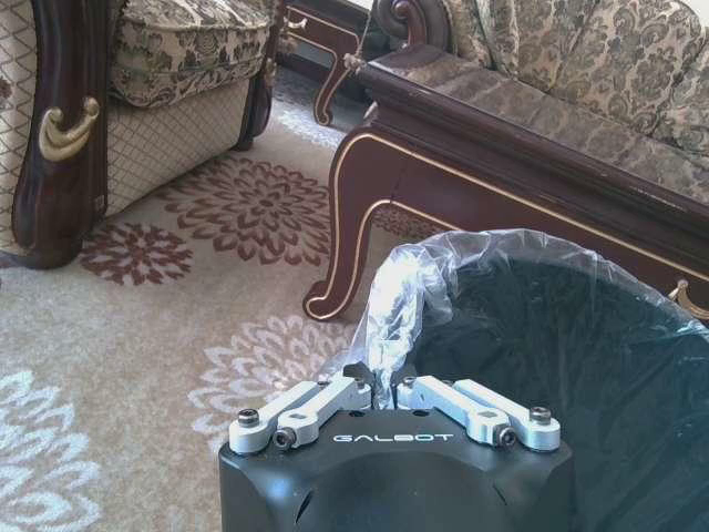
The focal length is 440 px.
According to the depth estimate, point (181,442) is 610 millimeters from the camera.
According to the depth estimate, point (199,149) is 1115 millimeters from the camera.
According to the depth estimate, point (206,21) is 828 millimeters from the camera.
